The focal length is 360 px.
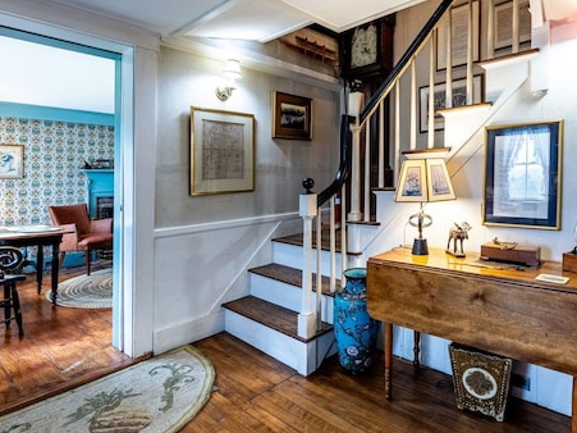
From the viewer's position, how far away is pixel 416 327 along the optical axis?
1.80m

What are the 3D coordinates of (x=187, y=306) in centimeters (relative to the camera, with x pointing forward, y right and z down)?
(285, -73, 67)

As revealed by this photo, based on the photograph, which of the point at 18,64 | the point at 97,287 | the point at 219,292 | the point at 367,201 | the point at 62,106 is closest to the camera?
the point at 367,201

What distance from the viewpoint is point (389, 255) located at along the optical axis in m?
2.04

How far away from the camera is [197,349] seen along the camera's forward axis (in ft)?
9.07

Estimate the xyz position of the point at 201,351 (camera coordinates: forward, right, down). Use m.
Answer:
(2.72, -0.60, 0.96)

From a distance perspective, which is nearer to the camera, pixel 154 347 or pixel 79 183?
pixel 154 347

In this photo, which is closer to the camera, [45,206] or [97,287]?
[97,287]

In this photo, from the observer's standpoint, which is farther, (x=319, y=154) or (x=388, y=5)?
(x=319, y=154)

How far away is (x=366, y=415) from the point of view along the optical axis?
6.21 ft

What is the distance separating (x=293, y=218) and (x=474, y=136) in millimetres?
1864

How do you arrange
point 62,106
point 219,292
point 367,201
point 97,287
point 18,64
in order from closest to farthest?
1. point 367,201
2. point 219,292
3. point 18,64
4. point 97,287
5. point 62,106

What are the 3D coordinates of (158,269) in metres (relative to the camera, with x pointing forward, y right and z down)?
(2.69, -0.89, 0.37)

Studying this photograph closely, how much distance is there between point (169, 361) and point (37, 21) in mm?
2145

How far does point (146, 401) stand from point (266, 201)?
1706mm

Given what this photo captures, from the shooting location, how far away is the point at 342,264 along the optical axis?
249 centimetres

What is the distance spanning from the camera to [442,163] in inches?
75.5

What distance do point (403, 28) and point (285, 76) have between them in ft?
4.15

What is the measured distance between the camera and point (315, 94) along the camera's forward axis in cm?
355

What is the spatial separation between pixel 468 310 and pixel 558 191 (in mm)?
795

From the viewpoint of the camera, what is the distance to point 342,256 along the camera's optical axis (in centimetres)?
251

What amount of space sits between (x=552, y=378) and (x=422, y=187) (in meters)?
1.22

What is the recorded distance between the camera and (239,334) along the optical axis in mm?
2874
